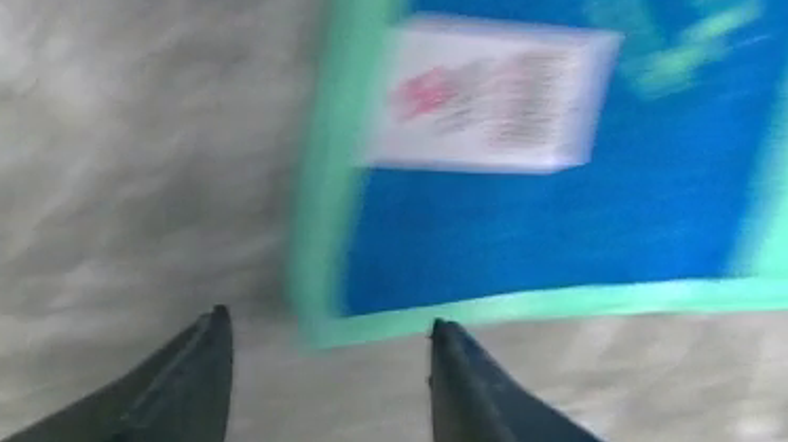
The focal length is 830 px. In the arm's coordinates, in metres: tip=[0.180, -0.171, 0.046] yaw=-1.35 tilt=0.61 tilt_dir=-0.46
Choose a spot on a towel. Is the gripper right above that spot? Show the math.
Towel: pixel (687, 17)
Spot straight below the gripper: (269, 253)
Gap right in the picture ≈ 0.099 m
Gap up in the picture ≈ 0.047 m
Picture right, in the arm's axes = (cos(yaw), sin(yaw)) = (cos(-1.35), sin(-1.35)) = (0.219, -0.976)
Picture up, in the arm's axes = (-sin(yaw), cos(yaw)) = (0.976, 0.219)
Move = gap right × picture right + gap up × picture up = 0.099 × (0.219, -0.976) + 0.047 × (0.976, 0.219) = (0.068, -0.086) m
Goal = tip + move = (0.180, -0.171) + (0.068, -0.086) = (0.248, -0.257) m
Distance to move = √(0.068² + (-0.086)²) = 0.110 m
Lined up (within 0.02 m)? 0.110 ≥ 0.02, so no
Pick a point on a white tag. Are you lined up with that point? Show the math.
White tag: pixel (480, 94)
Spot straight below the gripper: (269, 253)
Gap right in the picture ≈ 0.048 m
Gap up in the picture ≈ 0.031 m
Picture right, in the arm's axes = (cos(yaw), sin(yaw)) = (cos(-1.35), sin(-1.35)) = (0.219, -0.976)
Picture up, in the arm's axes = (-sin(yaw), cos(yaw)) = (0.976, 0.219)
Move = gap right × picture right + gap up × picture up = 0.048 × (0.219, -0.976) + 0.031 × (0.976, 0.219) = (0.041, -0.040) m
Goal = tip + move = (0.180, -0.171) + (0.041, -0.040) = (0.221, -0.211) m
Distance to move = √(0.041² + (-0.040)²) = 0.057 m
Lined up (within 0.02 m)? 0.057 ≥ 0.02, so no
